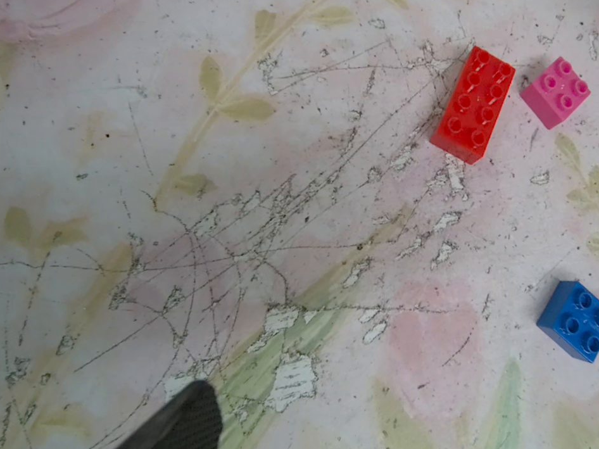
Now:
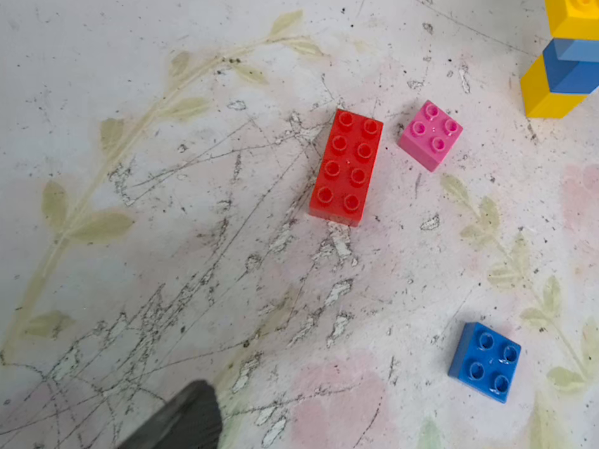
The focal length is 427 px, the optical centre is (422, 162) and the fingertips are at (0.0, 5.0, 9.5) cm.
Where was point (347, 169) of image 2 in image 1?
[476, 106]
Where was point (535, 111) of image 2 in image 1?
out of view
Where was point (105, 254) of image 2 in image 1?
[248, 134]
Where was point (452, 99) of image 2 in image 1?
[578, 62]
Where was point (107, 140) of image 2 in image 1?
[260, 30]
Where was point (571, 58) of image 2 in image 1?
out of view
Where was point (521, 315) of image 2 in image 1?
out of view
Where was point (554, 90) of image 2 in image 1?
out of view
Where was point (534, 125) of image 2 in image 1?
out of view
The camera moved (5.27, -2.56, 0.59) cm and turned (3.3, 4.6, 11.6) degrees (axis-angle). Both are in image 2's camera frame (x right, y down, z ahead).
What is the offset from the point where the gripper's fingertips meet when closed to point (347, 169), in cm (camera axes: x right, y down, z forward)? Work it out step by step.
Same point in image 1: (476, 106)
Lens distortion: small
Corrected for the turn = (476, 106) rotated by (-3.3, -4.6, -11.6) degrees = (432, 125)
Shift in x = 432 − 347 = 85 px
Pixels from centre = 432 − 422 = 10 px
Depth = (focal length × move right − pixels from centre × move ahead) / shift = (427 × 5.27 − 10 × 0.59) / 85 = (2250.29 − 5.9) / 85 = 2244.39 / 85 = 26.4 cm
Right of the camera = (x − centre x) × depth / focal length = (347 − 422) × 26.4 / 427 = -4.6 cm
Down from the camera = (y − centre y) × depth / focal length = (169 − 162) × 26.4 / 427 = 0.4 cm
From the fingertips = (right, down, depth) − fingertips = (-4.6, 0.4, 26.4) − (0.0, 5.0, 9.5) = (-4.6, -4.6, 16.9) cm
Between the fingers? no
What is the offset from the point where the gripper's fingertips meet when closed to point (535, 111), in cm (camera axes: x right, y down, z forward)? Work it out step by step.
Same point in image 1: out of view, so can't triangulate
Depth by eye ≈ 32.6 cm
Right of the camera ≈ 8.6 cm
Down from the camera ≈ -3.7 cm
From the fingertips = (right, down, depth) − fingertips = (8.6, -3.7, 32.6) − (0.0, 5.0, 9.5) = (8.6, -8.7, 23.1) cm
Between the fingers? no
